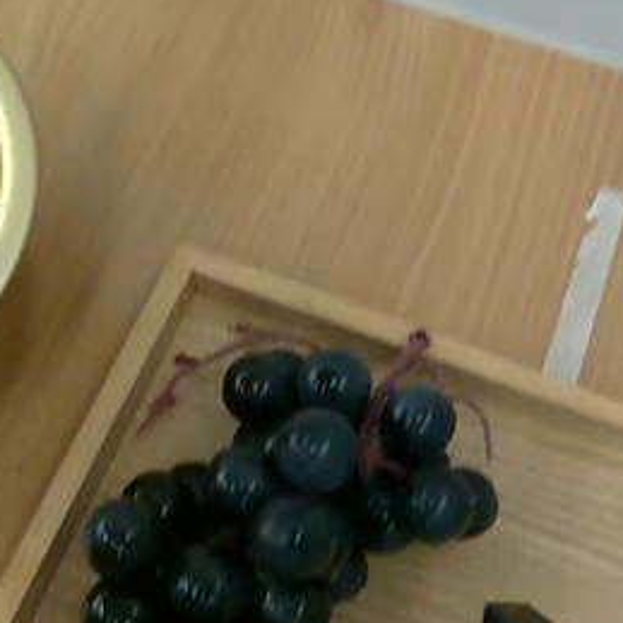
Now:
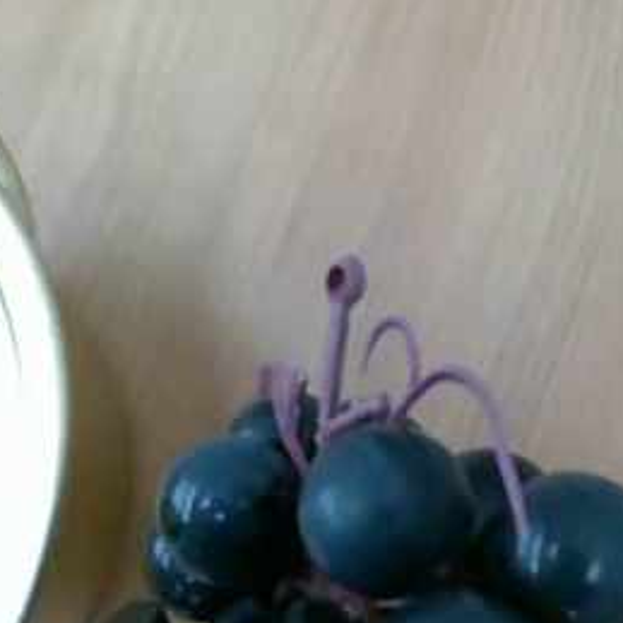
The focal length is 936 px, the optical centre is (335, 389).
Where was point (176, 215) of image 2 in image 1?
[74, 132]
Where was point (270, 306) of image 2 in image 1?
[144, 196]
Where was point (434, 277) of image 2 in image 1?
[263, 186]
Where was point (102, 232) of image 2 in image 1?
hidden
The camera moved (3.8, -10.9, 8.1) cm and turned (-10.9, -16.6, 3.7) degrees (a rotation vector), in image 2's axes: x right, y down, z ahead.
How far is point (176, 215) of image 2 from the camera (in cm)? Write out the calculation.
Match in image 1: (74, 132)
Lens distortion: small
Corrected for the turn = (74, 132) rotated by (10.9, 16.6, -3.7) degrees = (322, -48)
Parallax in y = -48 - 215 = -263 px
Pixels from centre = -48 - 389 = -437 px
Depth = (focal length * move down - pixels from centre * move ahead) / parallax = (936 * (-10.9) - (-437) * 8.1) / (-263) = (-10202.4 - (-3539.7)) / (-263) = -6662.7 / (-263) = 25.3 cm
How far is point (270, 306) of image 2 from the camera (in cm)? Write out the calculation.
Match in image 1: (144, 196)
Lens distortion: small
Corrected for the turn = (144, 196) rotated by (10.9, 16.6, -3.7) degrees = (397, 10)
Parallax in y = 10 - 306 = -296 px
Pixels from centre = 10 - 389 = -379 px
Depth = (focal length * move down - pixels from centre * move ahead) / parallax = (936 * (-10.9) - (-379) * 8.1) / (-296) = (-10202.4 - (-3069.9)) / (-296) = -7132.5 / (-296) = 24.1 cm
